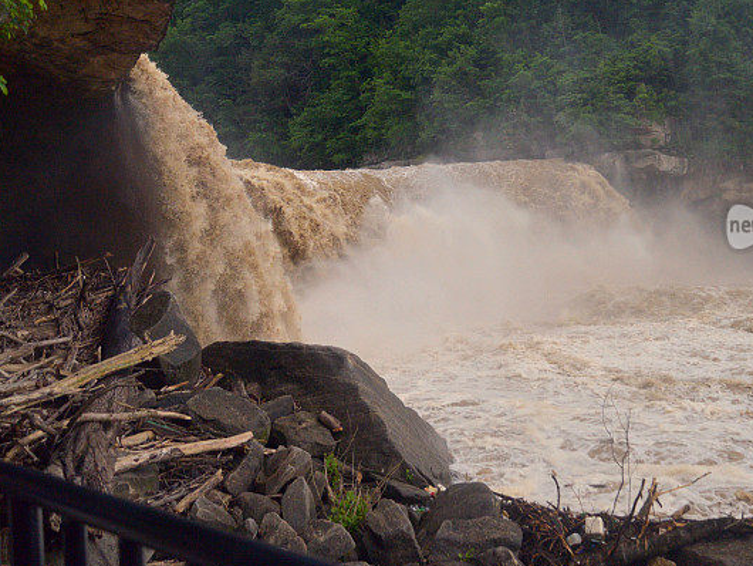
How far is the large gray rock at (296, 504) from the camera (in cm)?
348.0
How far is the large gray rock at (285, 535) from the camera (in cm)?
321.1
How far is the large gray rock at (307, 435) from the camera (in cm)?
426.2
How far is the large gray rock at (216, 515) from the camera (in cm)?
319.9
